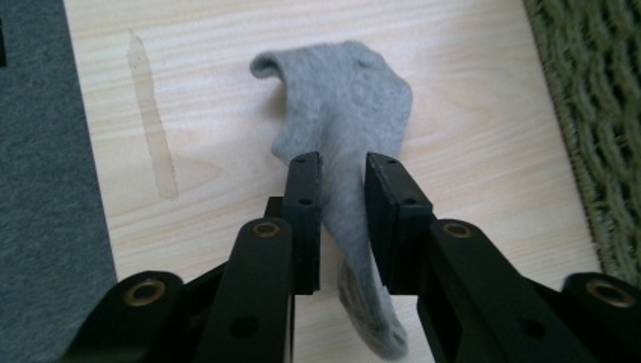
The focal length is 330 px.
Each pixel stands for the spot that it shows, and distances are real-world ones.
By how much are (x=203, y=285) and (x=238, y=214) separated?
0.322 ft

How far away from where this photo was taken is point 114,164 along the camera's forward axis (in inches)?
6.34

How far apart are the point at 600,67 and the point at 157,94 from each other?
21.2 cm

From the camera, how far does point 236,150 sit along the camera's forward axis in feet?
0.543

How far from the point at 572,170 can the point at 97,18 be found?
0.861 ft

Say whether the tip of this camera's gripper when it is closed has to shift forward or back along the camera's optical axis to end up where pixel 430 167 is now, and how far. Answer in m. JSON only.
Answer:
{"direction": "forward", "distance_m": 0.060}

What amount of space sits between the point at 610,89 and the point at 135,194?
8.96 inches

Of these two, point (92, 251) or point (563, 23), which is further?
point (92, 251)

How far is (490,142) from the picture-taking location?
174 mm

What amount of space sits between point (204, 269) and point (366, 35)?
0.147 meters

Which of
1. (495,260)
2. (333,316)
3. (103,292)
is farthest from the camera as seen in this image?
(103,292)

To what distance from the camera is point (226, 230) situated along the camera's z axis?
162 millimetres

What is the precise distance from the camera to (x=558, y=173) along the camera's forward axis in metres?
0.175

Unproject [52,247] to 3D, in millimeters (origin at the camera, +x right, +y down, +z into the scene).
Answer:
(-611, 149, 741)

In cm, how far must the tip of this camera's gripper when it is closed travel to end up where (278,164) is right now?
6.4

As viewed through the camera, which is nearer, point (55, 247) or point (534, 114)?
point (534, 114)

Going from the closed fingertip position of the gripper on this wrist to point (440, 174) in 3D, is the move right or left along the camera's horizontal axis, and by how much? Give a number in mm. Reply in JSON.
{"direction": "right", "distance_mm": 53}

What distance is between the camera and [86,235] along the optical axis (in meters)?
0.746

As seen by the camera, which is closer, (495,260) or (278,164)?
(495,260)

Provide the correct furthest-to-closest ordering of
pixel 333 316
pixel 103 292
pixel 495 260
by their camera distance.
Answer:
pixel 103 292
pixel 333 316
pixel 495 260

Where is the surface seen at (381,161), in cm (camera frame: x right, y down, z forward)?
(1.9, -0.6, 10.2)

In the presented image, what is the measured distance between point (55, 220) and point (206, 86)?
0.810 metres

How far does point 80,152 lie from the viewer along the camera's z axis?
760mm

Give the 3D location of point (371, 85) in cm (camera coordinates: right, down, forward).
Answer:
(2.3, -4.3, 14.7)

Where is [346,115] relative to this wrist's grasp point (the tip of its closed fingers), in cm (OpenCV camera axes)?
(0.1, -2.9, 2.1)

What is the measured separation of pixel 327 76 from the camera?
0.143 m

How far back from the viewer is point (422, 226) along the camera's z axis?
80 millimetres
